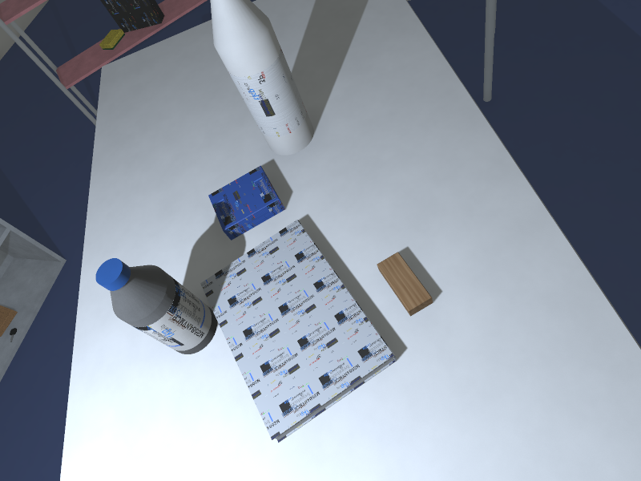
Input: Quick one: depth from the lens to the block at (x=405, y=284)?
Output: 505 millimetres
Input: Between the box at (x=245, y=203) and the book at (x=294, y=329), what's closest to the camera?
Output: The book
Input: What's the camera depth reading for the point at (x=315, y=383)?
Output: 473 millimetres
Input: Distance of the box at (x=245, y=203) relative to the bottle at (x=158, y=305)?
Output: 210 millimetres
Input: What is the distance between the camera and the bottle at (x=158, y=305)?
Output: 464 millimetres
